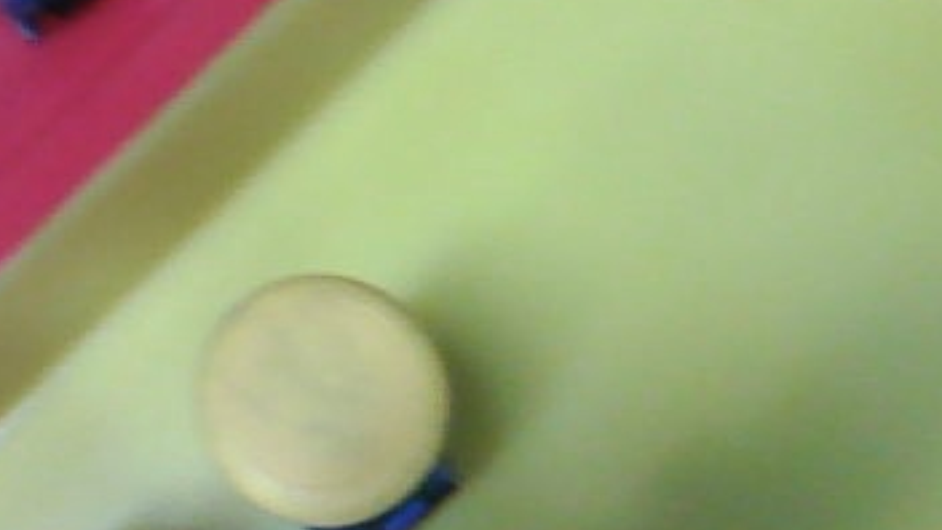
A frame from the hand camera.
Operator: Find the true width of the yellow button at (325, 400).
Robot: ~3.7 cm
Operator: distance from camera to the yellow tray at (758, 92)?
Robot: ~28.0 cm
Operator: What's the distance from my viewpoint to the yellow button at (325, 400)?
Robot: ~19.5 cm
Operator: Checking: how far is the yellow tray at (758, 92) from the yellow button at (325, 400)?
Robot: ~13.7 cm
